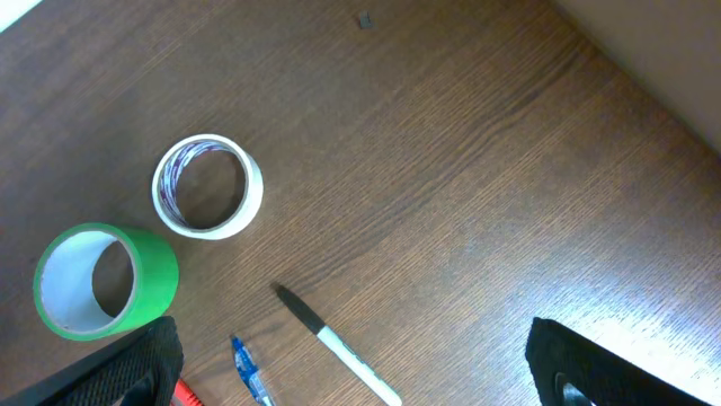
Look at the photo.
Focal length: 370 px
If you stood where the camera is, facing the same way, which way, right or left, would you turn your head to look straight at the green tape roll? Answer: left
If the robot turns its camera a little to the left, does the green tape roll move toward the middle of the view? Answer: yes
